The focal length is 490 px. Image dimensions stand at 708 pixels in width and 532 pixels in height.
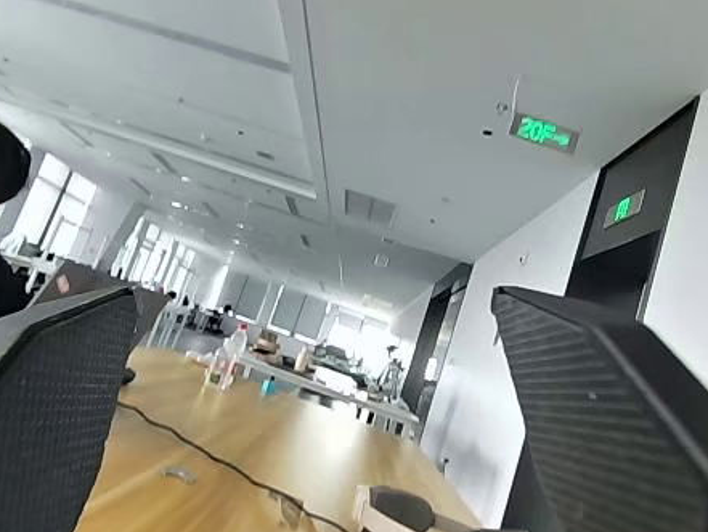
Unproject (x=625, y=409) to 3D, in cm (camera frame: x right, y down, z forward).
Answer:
(3.5, 1.9, 6.6)

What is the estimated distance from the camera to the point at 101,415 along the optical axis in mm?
85

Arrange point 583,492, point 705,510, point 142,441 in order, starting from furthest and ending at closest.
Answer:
point 142,441 → point 583,492 → point 705,510

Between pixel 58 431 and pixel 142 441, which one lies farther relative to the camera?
pixel 142 441

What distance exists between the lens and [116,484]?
56.7 centimetres

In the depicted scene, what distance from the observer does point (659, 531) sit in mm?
60

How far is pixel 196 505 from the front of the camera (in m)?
0.594

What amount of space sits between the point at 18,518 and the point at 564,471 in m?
0.080

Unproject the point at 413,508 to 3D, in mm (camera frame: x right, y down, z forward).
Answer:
(79, 328, 663)

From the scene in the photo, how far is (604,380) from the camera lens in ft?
0.230

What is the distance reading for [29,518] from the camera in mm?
64

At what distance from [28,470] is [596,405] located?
0.080m

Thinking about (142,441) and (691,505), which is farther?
(142,441)

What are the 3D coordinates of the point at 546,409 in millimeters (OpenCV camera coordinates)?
(32, 24, 85)

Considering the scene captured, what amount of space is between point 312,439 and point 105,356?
3.911 feet

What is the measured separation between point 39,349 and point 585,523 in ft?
0.272

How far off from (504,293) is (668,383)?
0.125 ft

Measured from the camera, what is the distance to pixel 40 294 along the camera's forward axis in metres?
0.622

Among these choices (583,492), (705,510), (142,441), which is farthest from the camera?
(142,441)

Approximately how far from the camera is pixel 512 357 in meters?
0.097

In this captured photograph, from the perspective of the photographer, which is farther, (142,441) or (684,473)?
(142,441)

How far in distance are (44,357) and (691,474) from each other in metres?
0.082

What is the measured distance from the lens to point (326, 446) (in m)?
1.199
